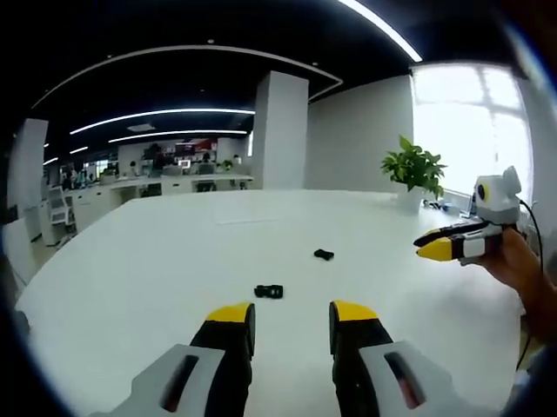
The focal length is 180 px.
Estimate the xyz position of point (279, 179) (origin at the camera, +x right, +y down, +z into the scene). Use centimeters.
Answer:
(-9.5, -57.2, 280.5)

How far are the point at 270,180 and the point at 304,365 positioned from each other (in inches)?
107.59

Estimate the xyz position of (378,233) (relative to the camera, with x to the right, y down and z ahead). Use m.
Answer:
(0.215, 0.039, 0.390)

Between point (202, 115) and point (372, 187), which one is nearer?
point (372, 187)

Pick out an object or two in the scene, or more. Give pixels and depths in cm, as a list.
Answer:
- white pillar [280,130]: 261.5 cm
- potted plant [416,169]: 67.9 cm
- white table [157,261]: 20.7 cm

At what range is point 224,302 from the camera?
16.0cm

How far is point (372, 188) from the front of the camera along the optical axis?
2.418 metres

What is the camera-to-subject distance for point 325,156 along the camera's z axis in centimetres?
323.3

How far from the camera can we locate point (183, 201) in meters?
0.567

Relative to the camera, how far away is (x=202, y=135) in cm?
447.3

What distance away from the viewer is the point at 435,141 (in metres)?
1.570

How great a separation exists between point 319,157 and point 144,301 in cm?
355.4

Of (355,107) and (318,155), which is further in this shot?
(318,155)

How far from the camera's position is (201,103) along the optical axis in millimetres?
3374

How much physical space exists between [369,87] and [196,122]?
434.2cm

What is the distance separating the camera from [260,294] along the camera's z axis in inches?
7.00

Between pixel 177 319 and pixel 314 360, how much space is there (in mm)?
122

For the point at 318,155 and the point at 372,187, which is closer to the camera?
the point at 372,187
